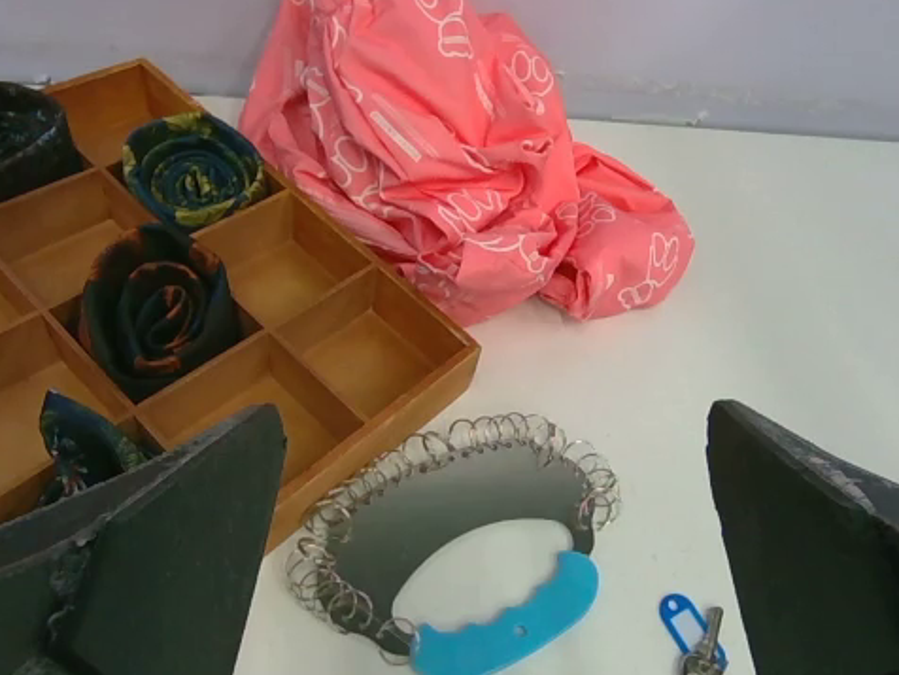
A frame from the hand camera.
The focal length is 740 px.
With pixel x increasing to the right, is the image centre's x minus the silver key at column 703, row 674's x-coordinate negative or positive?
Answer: negative
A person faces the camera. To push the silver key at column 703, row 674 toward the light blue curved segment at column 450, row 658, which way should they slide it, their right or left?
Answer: right
